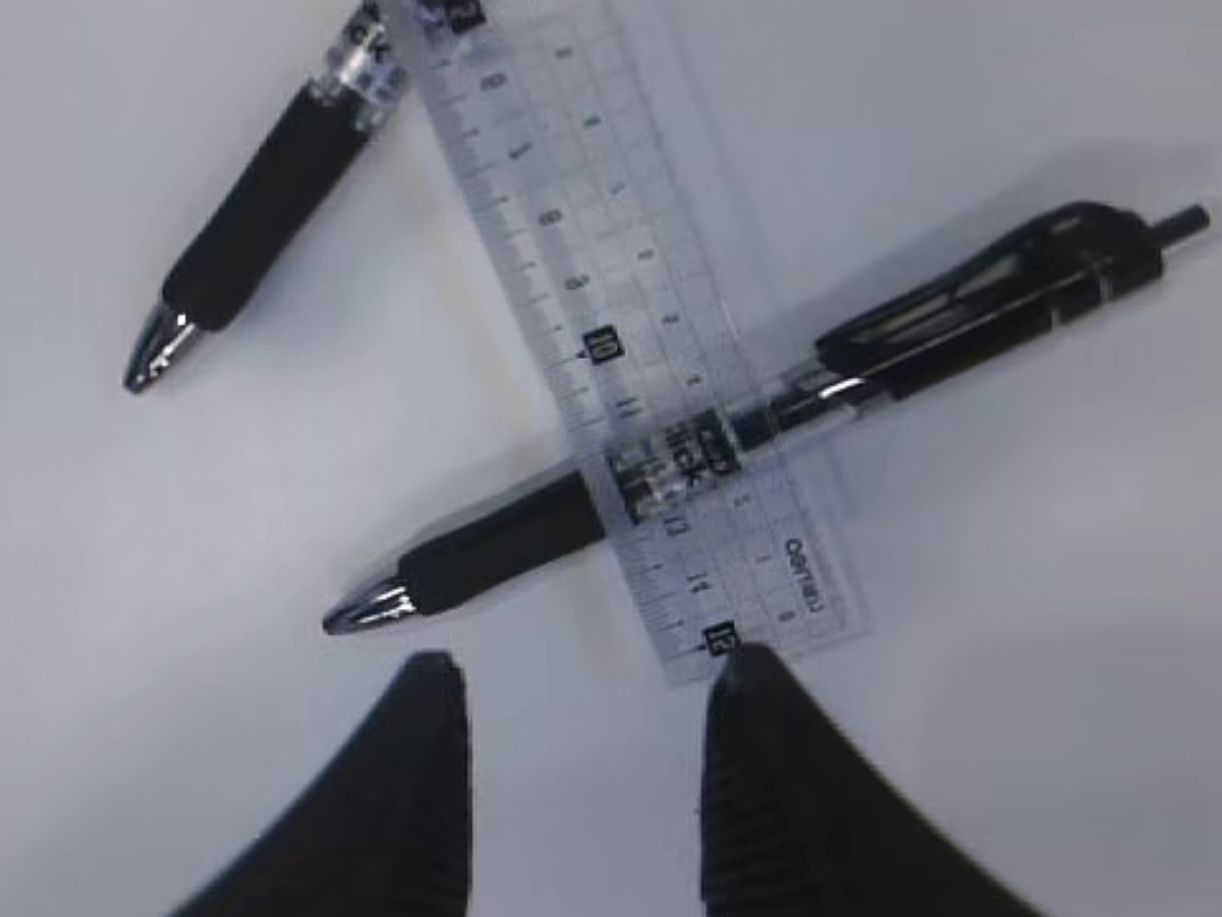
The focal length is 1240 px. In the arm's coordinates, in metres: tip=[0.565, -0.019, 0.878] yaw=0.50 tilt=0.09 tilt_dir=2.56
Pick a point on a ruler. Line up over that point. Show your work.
Ruler: at (524, 72)
Where the gripper would land: (587, 424)
Error right in the image ≈ -0.009 m
Error up in the image ≈ 0.052 m
Image right, in the arm's axes = (cos(yaw), sin(yaw)) = (cos(0.50), sin(0.50)) = (0.878, 0.479)
Image up, in the arm's axes = (-sin(yaw), cos(yaw)) = (-0.479, 0.878)
Move = error right × image right + error up × image up = -0.009 × (0.878, 0.479) + 0.052 × (-0.479, 0.878) = (-0.033, 0.041) m
Goal = tip + move = (0.565, -0.019) + (-0.033, 0.041) = (0.532, 0.022) m
Distance to move = √((-0.033)² + 0.041²) = 0.053 m
Already lined up (within 0.02 m)? 0.053 ≥ 0.02, so no
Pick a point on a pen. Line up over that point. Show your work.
Pen: at (1088, 255)
Where the gripper would land: (587, 424)
Error right in the image ≈ 0.073 m
Error up in the image ≈ 0.026 m
Image right, in the arm's axes = (cos(yaw), sin(yaw)) = (cos(0.50), sin(0.50)) = (0.878, 0.479)
Image up, in the arm's axes = (-sin(yaw), cos(yaw)) = (-0.479, 0.878)
Move = error right × image right + error up × image up = 0.073 × (0.878, 0.479) + 0.026 × (-0.479, 0.878) = (0.052, 0.058) m
Goal = tip + move = (0.565, -0.019) + (0.052, 0.058) = (0.617, 0.039) m
Distance to move = √(0.052² + 0.058²) = 0.078 m
Already lined up (within 0.02 m)? 0.078 ≥ 0.02, so no
